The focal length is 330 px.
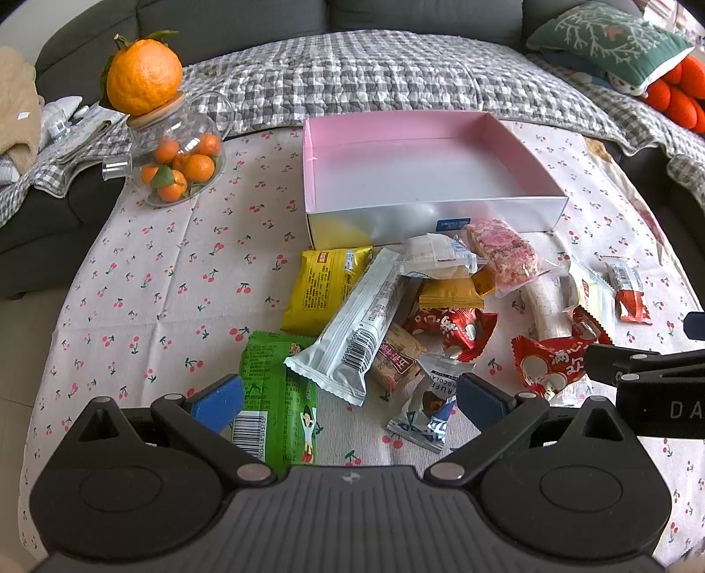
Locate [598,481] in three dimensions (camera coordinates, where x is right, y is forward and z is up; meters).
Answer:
(0.051, 0.045, -0.038)

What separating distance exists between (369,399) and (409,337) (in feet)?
0.159

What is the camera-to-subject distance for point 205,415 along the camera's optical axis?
3.96 inches

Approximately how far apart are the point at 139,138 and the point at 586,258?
1.686ft

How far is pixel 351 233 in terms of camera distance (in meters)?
0.269

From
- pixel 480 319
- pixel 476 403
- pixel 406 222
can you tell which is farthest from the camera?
pixel 406 222

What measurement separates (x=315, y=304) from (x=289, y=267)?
64mm

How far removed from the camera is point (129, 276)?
301 mm

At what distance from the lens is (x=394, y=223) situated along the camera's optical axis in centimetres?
26.3

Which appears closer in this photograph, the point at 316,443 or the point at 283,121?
the point at 316,443

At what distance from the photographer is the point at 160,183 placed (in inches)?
13.16

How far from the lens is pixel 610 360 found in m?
0.109

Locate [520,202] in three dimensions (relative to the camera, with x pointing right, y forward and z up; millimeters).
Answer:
(152, 253, 85)

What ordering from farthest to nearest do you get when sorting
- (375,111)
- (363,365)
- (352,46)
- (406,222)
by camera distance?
(352,46) > (375,111) > (406,222) > (363,365)

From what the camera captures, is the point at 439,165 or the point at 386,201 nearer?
the point at 386,201

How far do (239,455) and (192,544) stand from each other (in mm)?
28

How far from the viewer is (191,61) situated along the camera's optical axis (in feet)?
2.163

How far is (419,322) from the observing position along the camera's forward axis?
21.6cm

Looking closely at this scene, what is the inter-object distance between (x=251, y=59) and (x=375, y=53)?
0.301m

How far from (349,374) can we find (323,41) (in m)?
0.763

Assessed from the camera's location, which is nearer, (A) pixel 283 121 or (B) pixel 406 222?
(B) pixel 406 222

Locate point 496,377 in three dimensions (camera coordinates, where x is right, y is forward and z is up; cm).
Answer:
(10.2, 20.7, -5.4)

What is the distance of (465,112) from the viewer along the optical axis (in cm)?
35.8
